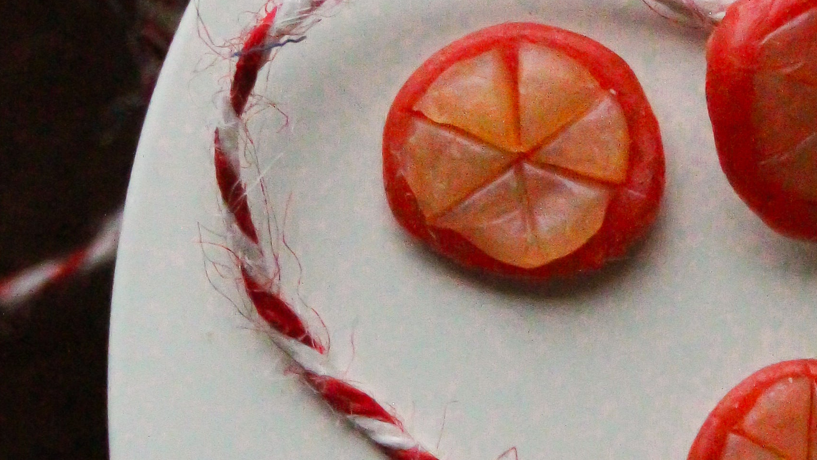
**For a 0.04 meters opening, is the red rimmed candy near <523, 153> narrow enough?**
Yes

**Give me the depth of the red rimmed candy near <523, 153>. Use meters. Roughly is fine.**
0.15

